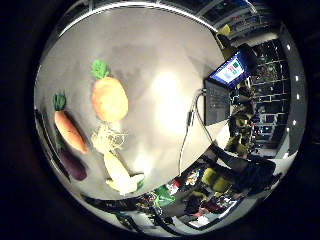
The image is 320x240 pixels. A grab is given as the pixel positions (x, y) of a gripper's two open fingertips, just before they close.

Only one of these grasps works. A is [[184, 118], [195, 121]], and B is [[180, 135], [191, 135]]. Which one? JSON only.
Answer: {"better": "A", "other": "misses"}

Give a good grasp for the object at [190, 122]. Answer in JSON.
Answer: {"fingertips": [[183, 124], [195, 113]]}

